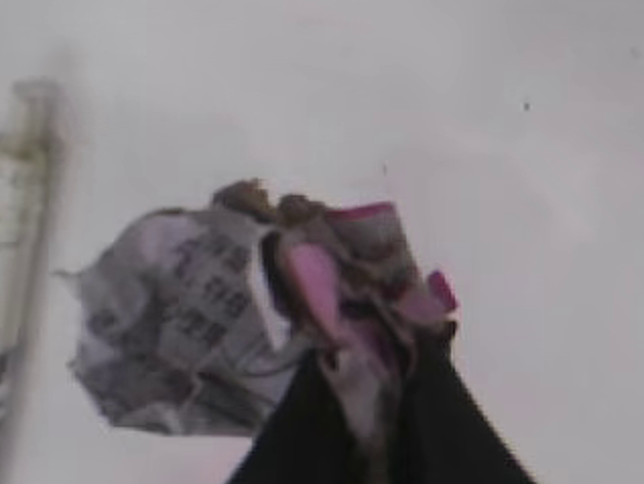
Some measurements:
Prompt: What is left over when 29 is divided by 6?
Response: The remainder is 5.

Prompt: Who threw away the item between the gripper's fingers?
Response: The photo doesn't show who threw it away, so I can't tell.

Prompt: Depth of the crumpled paper near x=181, y=320 from the viewer? Measure in millimeters.
Response: Around 131 millimeters

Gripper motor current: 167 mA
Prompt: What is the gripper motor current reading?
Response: The gripper motor current is 167 mA.

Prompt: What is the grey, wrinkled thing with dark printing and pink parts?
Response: A crumpled piece of printed paper

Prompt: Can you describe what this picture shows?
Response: A dark gripper is at a crumpled, torn piece of printed paper with pink parts, over a pale surface with a blurry, light-coloured object at the left edge.

